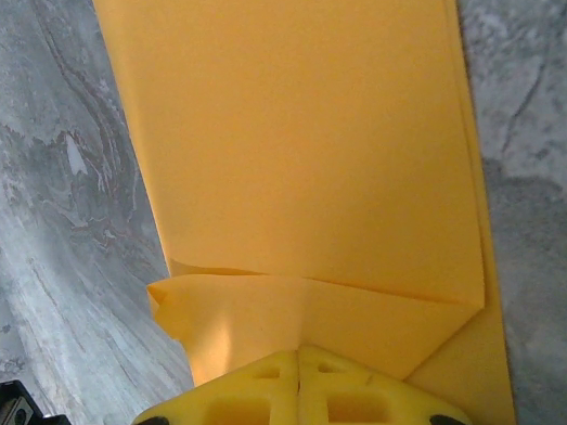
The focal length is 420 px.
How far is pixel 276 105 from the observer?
3.04 inches

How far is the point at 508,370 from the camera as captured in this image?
0.190 ft

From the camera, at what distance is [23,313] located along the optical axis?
512mm

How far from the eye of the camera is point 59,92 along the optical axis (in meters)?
0.173

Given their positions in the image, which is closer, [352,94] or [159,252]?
[352,94]

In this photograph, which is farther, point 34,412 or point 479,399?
point 34,412

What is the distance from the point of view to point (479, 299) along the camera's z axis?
0.058 m

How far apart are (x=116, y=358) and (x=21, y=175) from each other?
5.68 inches

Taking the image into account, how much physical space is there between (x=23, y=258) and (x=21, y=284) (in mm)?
87

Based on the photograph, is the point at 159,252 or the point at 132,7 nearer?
the point at 132,7

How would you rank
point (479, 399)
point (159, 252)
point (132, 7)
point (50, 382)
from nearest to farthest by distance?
point (479, 399), point (132, 7), point (159, 252), point (50, 382)

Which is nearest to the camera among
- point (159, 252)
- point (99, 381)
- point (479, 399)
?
point (479, 399)

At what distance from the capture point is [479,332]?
0.060m

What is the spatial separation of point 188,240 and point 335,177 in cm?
5.8

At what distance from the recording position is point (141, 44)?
0.106 meters

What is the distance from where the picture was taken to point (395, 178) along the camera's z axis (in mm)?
63

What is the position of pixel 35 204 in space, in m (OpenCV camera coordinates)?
(-0.159, -0.005, 0.273)

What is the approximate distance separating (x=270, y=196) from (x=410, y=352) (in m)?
0.039

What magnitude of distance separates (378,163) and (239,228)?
0.043 metres

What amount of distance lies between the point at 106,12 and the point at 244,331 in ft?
0.306

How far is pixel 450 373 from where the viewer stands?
65 millimetres

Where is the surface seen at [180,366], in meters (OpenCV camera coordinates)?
(-0.038, 0.057, 0.157)

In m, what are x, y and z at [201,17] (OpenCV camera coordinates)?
(-0.017, -0.040, 0.086)
